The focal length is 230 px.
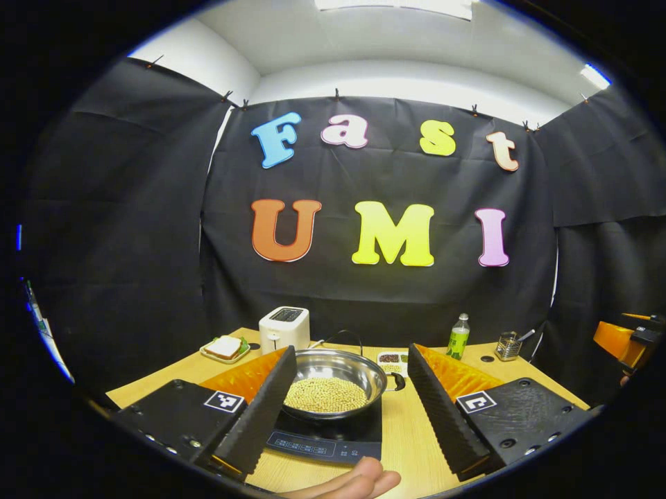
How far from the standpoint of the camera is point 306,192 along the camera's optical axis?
957 mm

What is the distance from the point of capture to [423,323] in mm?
851

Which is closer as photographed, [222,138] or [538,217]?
[538,217]

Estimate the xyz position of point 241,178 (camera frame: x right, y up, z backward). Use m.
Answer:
(-0.466, 0.397, -0.988)

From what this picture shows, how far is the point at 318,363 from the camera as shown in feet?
1.57

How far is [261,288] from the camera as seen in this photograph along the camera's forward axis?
0.96 metres

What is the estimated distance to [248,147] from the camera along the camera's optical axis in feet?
3.25

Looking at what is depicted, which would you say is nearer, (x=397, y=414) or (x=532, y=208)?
(x=397, y=414)

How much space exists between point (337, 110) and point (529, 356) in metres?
1.70

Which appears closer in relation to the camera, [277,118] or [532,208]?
[532,208]

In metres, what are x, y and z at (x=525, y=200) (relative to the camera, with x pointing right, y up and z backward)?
(0.911, 0.276, -0.739)

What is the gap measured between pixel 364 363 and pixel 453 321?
1.928 ft

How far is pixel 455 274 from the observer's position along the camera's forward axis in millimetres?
829

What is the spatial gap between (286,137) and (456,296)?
116.5 centimetres

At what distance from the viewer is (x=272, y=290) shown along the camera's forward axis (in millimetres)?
957

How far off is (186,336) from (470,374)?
3.743 feet

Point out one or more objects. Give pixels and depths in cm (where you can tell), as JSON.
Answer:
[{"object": "sandwich plate", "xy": [223, 348], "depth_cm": 58.2}, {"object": "white toaster", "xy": [284, 329], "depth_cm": 61.1}, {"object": "divided dish", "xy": [391, 359], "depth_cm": 64.8}, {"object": "wire utensil holder", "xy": [507, 345]}, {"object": "steel pot", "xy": [332, 383]}, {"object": "green bottle", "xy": [458, 338], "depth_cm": 59.0}]

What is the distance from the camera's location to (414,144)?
35.06 inches
